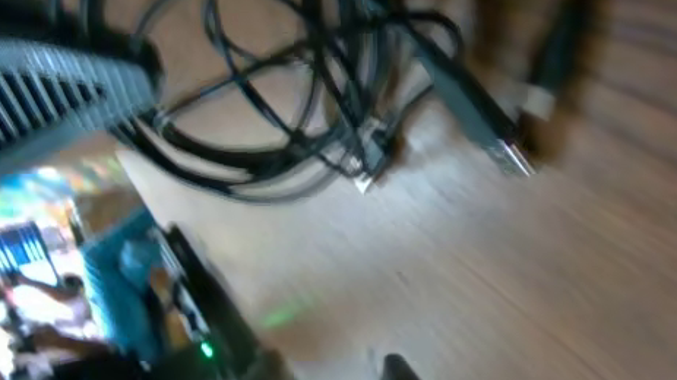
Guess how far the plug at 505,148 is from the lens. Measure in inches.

~5.6in

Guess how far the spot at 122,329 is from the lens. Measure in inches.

~65.9in

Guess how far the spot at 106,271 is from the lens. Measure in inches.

~66.7in

